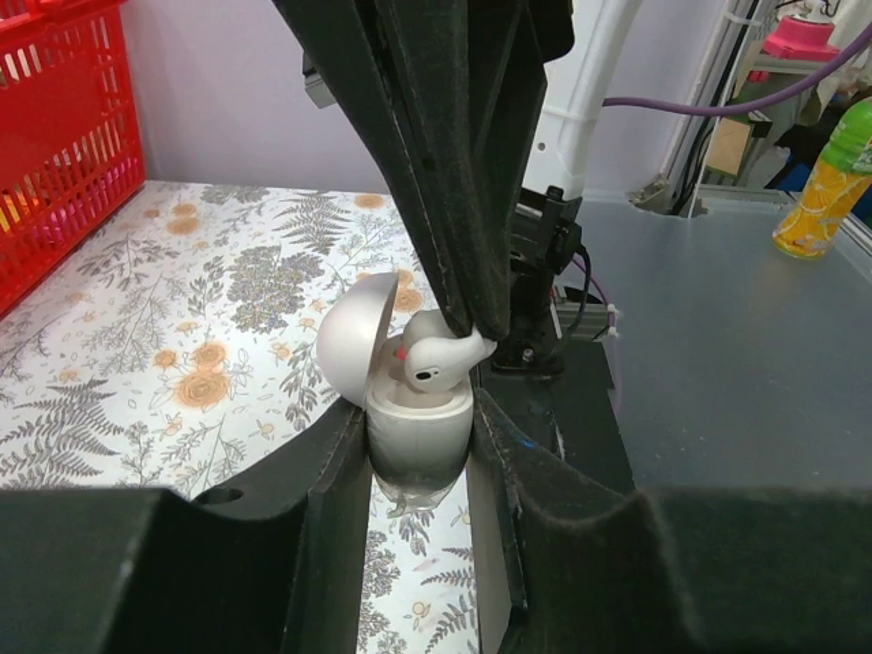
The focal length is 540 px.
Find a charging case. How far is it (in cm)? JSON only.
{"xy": [418, 429], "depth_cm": 10.8}
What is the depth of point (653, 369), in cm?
52.4
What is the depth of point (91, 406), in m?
0.45
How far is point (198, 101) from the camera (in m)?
0.71
